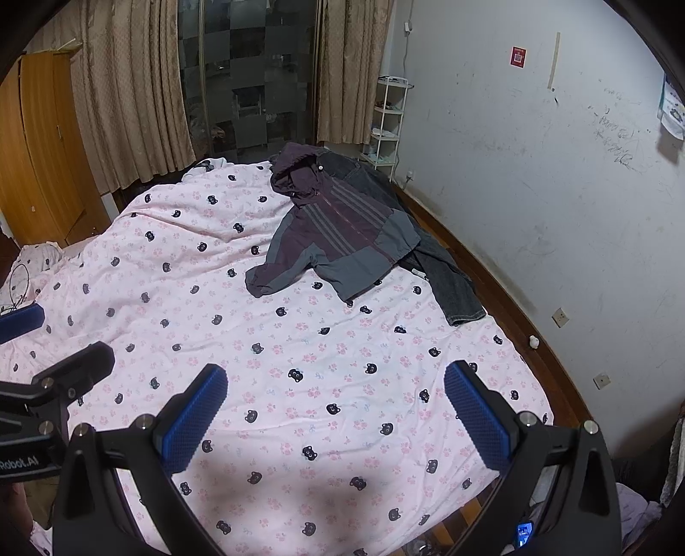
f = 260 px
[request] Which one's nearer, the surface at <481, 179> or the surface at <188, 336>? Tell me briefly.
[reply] The surface at <188, 336> is closer to the camera.
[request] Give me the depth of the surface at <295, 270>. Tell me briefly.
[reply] Maybe 69.5 cm.
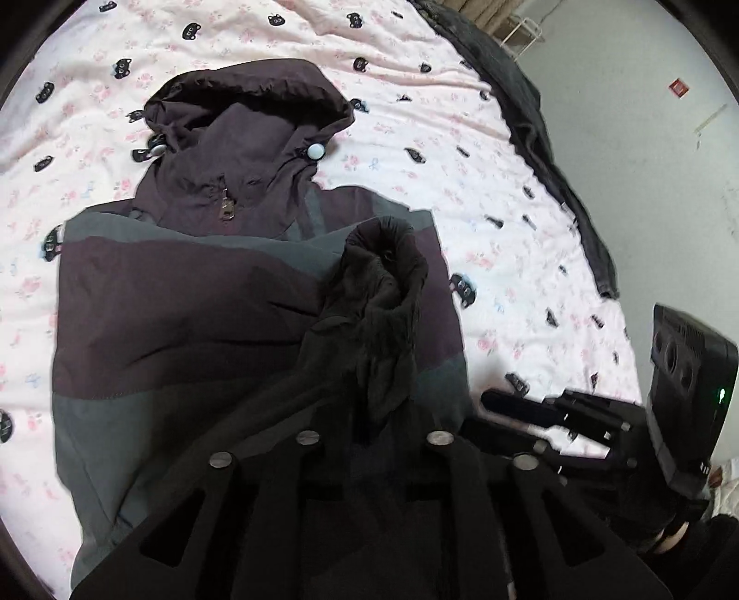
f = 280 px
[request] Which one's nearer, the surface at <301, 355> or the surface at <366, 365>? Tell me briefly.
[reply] The surface at <366, 365> is closer to the camera.
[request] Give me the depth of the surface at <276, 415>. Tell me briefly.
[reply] Maybe 12.7 cm.
